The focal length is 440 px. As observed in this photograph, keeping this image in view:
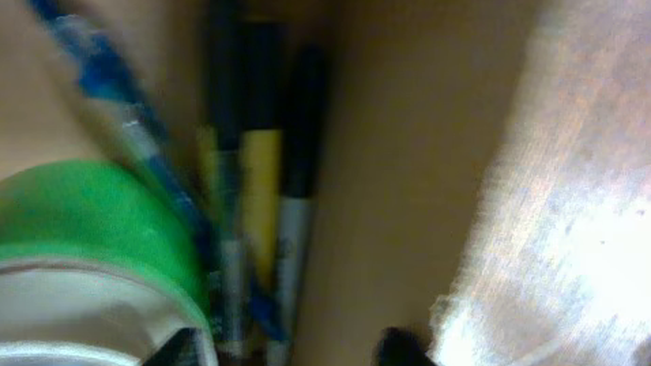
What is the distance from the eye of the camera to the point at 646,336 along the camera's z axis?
28.4cm

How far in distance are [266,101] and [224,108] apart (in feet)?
0.045

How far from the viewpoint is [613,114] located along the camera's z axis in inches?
7.57

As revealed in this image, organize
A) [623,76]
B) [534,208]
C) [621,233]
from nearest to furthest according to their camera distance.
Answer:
[623,76], [534,208], [621,233]

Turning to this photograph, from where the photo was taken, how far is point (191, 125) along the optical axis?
6.06 inches

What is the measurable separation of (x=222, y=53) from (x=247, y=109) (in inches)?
0.75

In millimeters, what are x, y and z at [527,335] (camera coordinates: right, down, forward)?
(116, 88, 258)

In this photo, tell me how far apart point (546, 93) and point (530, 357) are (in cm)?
17.1

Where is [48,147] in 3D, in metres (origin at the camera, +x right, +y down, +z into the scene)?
(-0.095, -0.012, 0.145)

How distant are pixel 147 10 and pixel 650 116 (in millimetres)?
204

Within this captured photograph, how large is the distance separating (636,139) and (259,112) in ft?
0.551

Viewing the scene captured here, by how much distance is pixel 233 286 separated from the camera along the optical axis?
0.567 feet

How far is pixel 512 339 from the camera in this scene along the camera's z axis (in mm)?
256

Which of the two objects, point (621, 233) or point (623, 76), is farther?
point (621, 233)

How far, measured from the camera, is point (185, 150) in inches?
6.25

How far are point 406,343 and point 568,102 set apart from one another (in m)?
0.145

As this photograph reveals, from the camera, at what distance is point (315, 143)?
0.508ft

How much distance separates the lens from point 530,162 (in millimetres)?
195

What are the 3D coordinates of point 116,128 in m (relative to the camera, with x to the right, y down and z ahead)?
(-0.071, -0.019, 0.147)

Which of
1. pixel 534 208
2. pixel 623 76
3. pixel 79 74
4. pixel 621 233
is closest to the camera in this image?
pixel 79 74

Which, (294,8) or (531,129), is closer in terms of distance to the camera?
(294,8)

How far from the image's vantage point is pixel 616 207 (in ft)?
0.724

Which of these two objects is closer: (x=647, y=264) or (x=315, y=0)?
(x=315, y=0)
